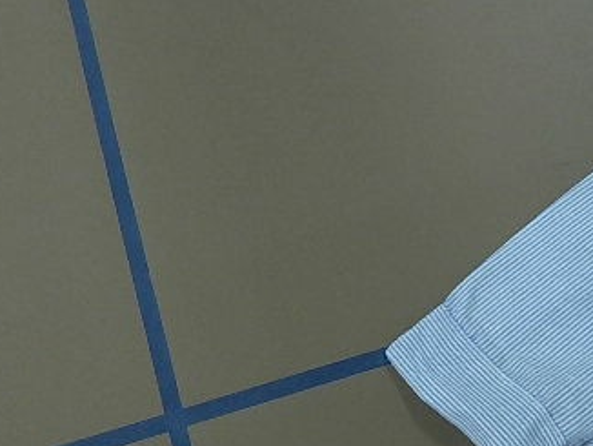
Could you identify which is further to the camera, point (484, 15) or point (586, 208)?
point (484, 15)

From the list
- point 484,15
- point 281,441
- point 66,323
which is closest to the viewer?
point 281,441

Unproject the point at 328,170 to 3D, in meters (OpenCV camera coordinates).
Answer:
(0.019, -0.031, 0.507)

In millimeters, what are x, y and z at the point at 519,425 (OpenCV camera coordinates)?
(118, 108, 438)

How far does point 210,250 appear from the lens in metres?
0.499

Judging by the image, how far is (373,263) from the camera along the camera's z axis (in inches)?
19.23

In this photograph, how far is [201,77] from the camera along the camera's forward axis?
0.531 m

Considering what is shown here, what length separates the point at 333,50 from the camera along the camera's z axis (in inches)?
20.80

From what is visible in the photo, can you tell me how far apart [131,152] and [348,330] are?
0.549ft

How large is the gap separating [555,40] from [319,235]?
7.59 inches

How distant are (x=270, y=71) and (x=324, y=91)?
36mm

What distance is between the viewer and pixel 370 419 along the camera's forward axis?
0.464 meters

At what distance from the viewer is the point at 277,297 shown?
0.488 meters

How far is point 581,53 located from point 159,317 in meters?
0.300

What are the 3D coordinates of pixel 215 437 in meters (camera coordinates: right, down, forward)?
(-0.044, 0.117, 0.469)

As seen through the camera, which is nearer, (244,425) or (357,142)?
(244,425)

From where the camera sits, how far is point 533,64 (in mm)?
514

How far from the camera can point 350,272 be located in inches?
19.22

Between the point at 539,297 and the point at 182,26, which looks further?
the point at 182,26

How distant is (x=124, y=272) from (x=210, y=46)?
14.8 centimetres

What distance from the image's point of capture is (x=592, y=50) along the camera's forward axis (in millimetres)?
514

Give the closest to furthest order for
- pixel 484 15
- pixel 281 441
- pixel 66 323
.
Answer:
pixel 281 441 < pixel 66 323 < pixel 484 15

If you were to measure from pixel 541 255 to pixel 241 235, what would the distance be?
0.175 metres
